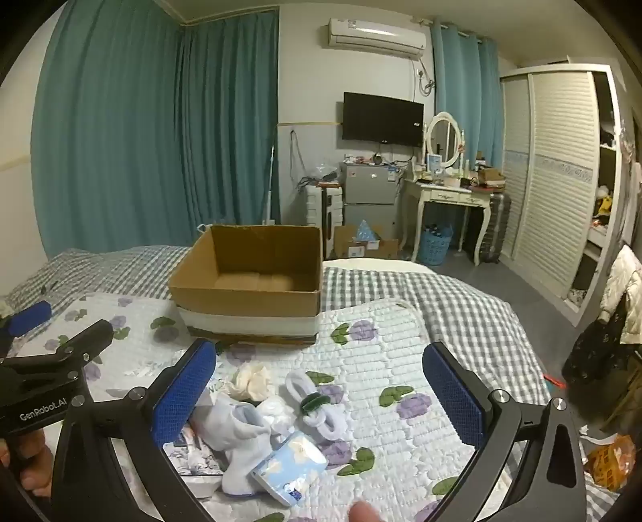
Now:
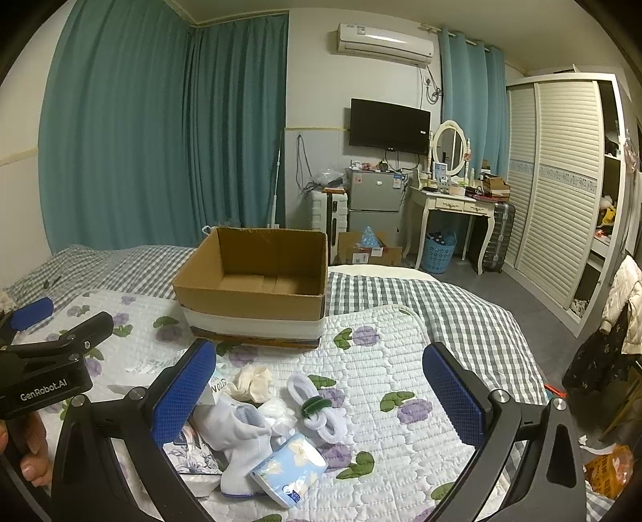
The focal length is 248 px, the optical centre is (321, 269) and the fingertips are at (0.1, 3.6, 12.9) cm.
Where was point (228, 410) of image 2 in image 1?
[226, 410]
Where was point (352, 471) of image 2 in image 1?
[353, 467]
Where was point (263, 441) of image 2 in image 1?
[262, 440]
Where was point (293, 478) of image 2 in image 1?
[293, 477]
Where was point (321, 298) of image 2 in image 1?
[317, 294]
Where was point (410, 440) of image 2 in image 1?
[410, 435]
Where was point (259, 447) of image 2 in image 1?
[259, 447]
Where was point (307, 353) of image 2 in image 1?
[304, 350]
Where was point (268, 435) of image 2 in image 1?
[267, 434]
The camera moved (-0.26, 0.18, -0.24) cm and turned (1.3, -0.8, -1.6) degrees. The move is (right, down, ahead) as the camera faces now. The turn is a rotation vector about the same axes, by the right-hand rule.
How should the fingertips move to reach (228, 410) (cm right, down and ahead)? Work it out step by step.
In image 1: (226, 410)
Lens distortion: too large to triangulate
Depth by eye ≈ 20.8 cm
Right of the camera ≈ -9.4 cm
Down from the camera ≈ 14.3 cm
From the fingertips = (right, down, depth) − fingertips = (-9.4, 14.3, 20.8) − (0.1, 3.6, 12.9) = (-9.5, 10.7, 7.9) cm
Between the fingers? no
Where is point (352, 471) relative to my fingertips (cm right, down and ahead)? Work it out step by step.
In image 1: (353, 467)
Lens distortion: too large to triangulate
Depth by eye ≈ 20.1 cm
Right of the camera ≈ 3.4 cm
Down from the camera ≈ 22.0 cm
From the fingertips = (right, down, depth) − fingertips = (3.4, 22.0, 20.1) − (0.1, 3.6, 12.9) = (3.3, 18.4, 7.2) cm
Between the fingers? no
